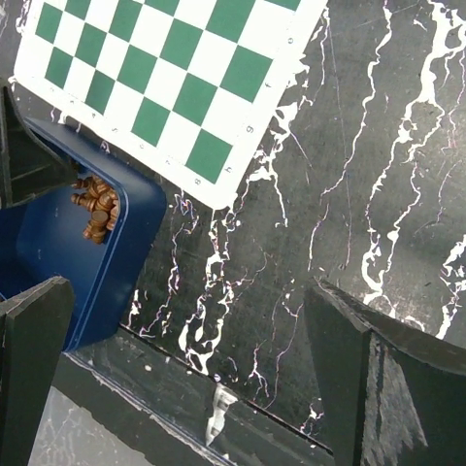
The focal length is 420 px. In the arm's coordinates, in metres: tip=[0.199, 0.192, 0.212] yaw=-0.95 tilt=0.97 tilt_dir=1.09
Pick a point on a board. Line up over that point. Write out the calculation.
Board: pixel (167, 72)
Spot straight below the gripper: (340, 249)
Gap right in the image ≈ -0.155 m
Gap up in the image ≈ 0.158 m
Image right, in the arm's axes = (cos(yaw), sin(yaw)) = (cos(-0.95), sin(-0.95)) = (0.582, -0.813)
Image up, in the arm's axes = (-sin(yaw), cos(yaw)) = (0.813, 0.582)
Move = gap right × image right + gap up × image up = -0.155 × (0.582, -0.813) + 0.158 × (0.813, 0.582) = (0.038, 0.218) m
Target = tip + move = (0.199, 0.192) + (0.038, 0.218) = (0.237, 0.410) m
Length of the move = √(0.038² + 0.218²) = 0.221 m
Already lined up (within 0.02 m)? 0.221 ≥ 0.02, so no
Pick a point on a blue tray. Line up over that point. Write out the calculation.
Blue tray: pixel (32, 247)
Spot straight below the gripper: (340, 249)
Gap right in the image ≈ -0.365 m
Gap up in the image ≈ -0.010 m
Image right, in the arm's axes = (cos(yaw), sin(yaw)) = (cos(-0.95), sin(-0.95)) = (0.582, -0.813)
Image up, in the arm's axes = (-sin(yaw), cos(yaw)) = (0.813, 0.582)
Move = gap right × image right + gap up × image up = -0.365 × (0.582, -0.813) + (-0.010) × (0.813, 0.582) = (-0.221, 0.291) m
Target = tip + move = (0.199, 0.192) + (-0.221, 0.291) = (-0.022, 0.483) m
Length of the move = √((-0.221)² + 0.291²) = 0.365 m
Already lined up (within 0.02 m)? 0.365 ≥ 0.02, so no
